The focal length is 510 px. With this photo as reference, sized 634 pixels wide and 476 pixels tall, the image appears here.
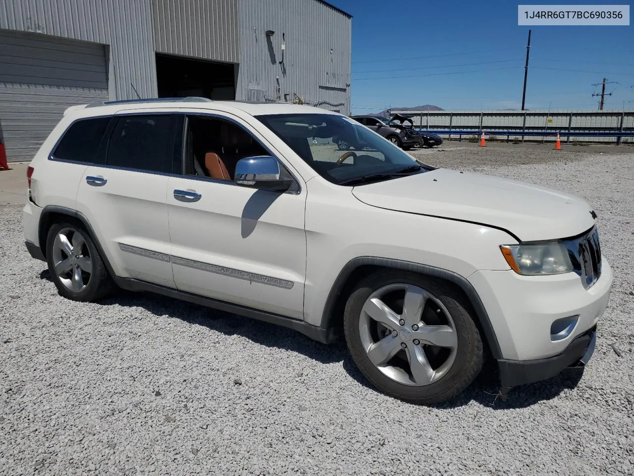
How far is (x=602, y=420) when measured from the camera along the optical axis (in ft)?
9.23

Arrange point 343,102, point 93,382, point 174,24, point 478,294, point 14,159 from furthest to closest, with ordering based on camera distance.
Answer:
1. point 343,102
2. point 174,24
3. point 14,159
4. point 93,382
5. point 478,294

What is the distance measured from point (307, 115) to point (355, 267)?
5.23 ft

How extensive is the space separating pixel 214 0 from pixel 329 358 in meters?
21.1

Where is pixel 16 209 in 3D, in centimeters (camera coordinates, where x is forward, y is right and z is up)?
(919, -546, 51)

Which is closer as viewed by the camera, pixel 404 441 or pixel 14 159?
pixel 404 441

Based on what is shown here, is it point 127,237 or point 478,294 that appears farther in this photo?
point 127,237

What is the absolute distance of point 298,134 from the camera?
3.65 metres

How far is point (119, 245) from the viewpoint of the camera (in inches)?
161

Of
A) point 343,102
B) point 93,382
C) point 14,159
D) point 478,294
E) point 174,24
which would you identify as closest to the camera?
point 478,294

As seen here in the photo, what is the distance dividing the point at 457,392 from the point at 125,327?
264cm

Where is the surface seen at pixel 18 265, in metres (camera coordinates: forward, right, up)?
(5.80, -3.42, -0.31)

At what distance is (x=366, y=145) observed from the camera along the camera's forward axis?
4.08 metres

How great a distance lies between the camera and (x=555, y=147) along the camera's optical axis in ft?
90.6

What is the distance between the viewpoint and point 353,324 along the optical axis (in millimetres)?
3086

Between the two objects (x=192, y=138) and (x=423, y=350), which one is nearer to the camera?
(x=423, y=350)

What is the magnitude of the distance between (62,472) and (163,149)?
2.35m

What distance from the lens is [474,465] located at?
2484 mm

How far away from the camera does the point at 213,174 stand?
12.6ft

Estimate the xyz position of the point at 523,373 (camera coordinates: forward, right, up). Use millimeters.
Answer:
(2662, 1086, -712)

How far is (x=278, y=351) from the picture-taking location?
367 centimetres

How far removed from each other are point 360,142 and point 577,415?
2.41m

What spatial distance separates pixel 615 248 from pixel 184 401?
5.61 meters
